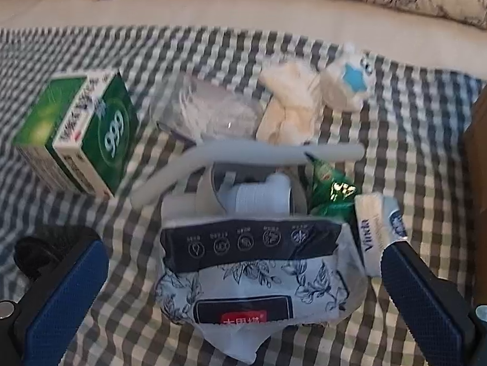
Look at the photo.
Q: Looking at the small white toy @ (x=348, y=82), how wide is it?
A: about 4.9 centimeters
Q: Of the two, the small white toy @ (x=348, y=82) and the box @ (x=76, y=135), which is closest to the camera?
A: the box
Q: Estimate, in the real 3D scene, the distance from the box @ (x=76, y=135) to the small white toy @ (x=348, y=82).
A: about 23.4 centimeters
